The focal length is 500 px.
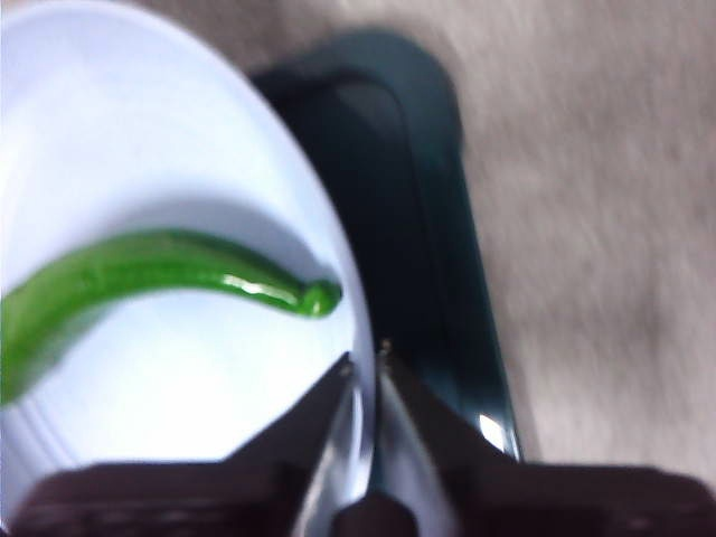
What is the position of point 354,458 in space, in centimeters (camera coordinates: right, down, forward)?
(-0.3, 4.7, 12.4)

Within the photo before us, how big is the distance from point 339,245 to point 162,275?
0.06 meters

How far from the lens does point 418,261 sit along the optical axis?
0.13m

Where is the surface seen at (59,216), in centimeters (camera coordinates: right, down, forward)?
(-10.3, -1.7, 17.1)

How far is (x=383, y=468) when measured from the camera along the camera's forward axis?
0.407 feet

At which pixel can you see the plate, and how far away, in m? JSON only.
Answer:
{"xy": [168, 414], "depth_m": 0.174}

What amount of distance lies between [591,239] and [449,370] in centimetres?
4.7

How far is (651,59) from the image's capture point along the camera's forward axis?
0.344 feet

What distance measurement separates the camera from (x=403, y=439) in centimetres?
9.7

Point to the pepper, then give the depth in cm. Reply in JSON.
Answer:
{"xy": [145, 281], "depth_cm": 14.5}

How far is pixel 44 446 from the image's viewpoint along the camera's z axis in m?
0.19

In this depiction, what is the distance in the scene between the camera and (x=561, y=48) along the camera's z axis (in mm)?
111

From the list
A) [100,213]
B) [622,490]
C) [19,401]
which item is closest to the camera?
[622,490]

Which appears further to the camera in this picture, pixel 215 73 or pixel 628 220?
pixel 215 73

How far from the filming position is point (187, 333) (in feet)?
0.54

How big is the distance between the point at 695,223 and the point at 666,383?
35mm

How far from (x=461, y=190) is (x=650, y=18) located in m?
0.05

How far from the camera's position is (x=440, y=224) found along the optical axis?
0.12 meters

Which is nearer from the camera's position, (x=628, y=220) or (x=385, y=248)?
(x=628, y=220)
